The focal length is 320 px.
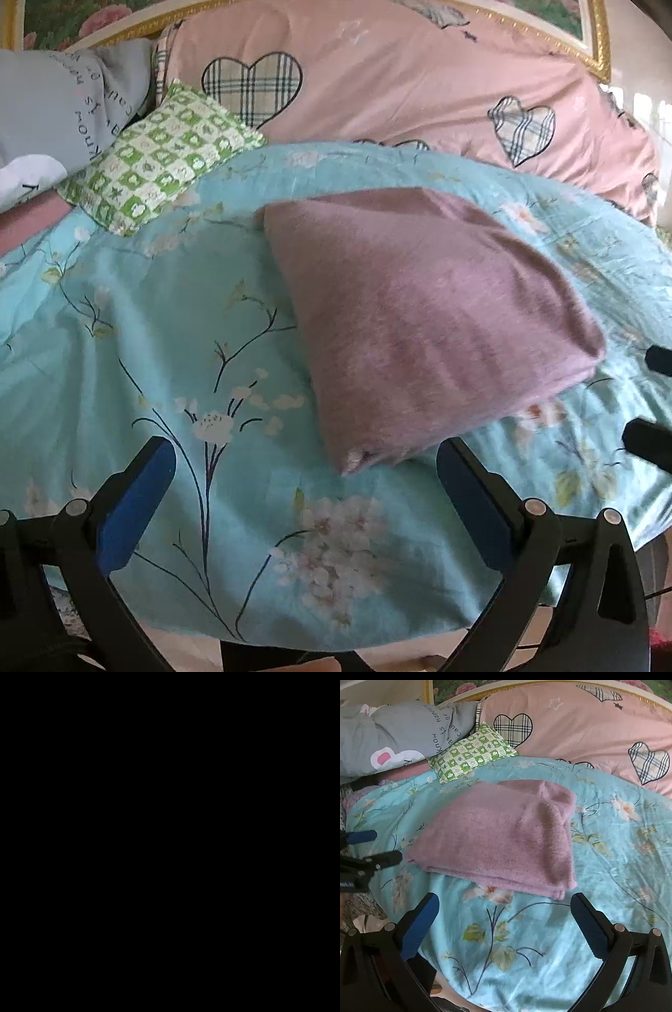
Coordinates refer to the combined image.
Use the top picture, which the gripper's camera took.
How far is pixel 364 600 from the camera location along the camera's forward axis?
127 mm

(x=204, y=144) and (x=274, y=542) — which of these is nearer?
(x=274, y=542)

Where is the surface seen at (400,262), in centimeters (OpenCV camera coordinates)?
(4.0, -4.5, 19.4)

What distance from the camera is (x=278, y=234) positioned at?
0.270 metres

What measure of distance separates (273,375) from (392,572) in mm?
138

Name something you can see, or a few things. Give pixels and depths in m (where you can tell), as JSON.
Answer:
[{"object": "mauve knitted garment", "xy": [421, 316], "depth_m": 0.173}, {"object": "green checked pillow", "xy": [157, 154], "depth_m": 0.412}, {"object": "turquoise floral bedspread", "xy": [105, 361], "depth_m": 0.180}, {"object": "grey cartoon duvet", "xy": [2, 135]}, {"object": "pink heart-print quilt", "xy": [415, 98], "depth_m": 0.496}]

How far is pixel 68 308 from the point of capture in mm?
241

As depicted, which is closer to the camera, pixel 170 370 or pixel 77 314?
pixel 170 370

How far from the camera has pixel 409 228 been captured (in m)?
0.245

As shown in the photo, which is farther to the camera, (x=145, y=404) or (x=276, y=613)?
(x=145, y=404)

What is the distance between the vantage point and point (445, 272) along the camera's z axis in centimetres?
19.6

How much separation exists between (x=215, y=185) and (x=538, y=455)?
1.745 ft

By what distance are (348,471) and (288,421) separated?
0.168ft

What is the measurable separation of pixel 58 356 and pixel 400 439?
0.845ft

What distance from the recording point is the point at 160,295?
25.8 cm

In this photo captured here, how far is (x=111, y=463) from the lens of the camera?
14.1 cm

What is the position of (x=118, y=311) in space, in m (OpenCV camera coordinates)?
(-0.180, -0.022, 0.222)

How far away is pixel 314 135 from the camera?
561mm
